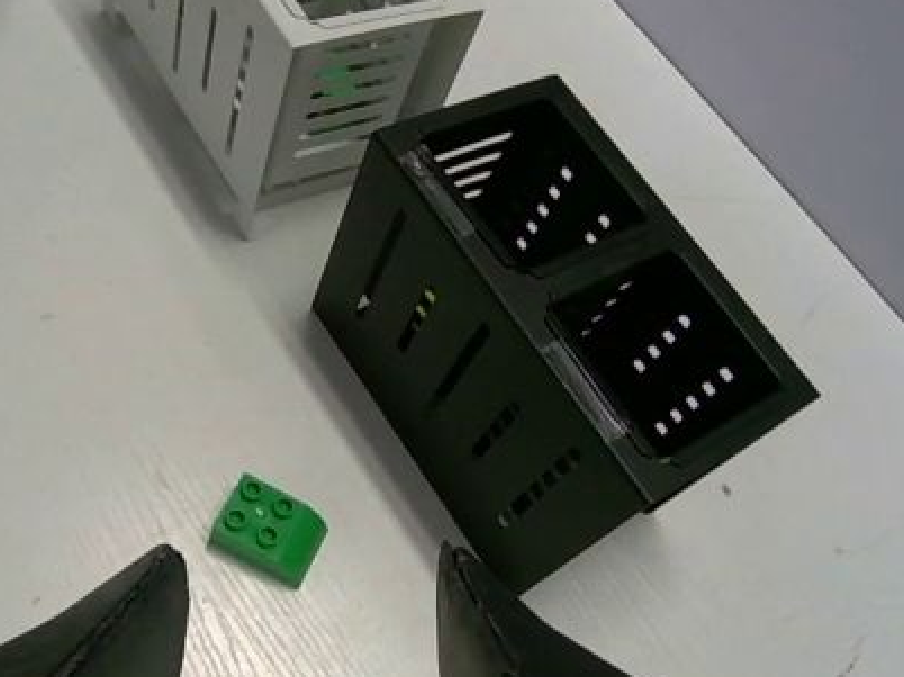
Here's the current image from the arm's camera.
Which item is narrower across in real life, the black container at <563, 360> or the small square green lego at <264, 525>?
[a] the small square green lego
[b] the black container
[a]

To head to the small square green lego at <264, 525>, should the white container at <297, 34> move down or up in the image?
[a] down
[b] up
[a]

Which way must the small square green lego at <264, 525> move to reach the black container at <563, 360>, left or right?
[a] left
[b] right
[b]

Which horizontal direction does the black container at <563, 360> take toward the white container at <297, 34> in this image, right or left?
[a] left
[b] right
[a]

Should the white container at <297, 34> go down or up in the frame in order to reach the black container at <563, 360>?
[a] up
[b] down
[b]

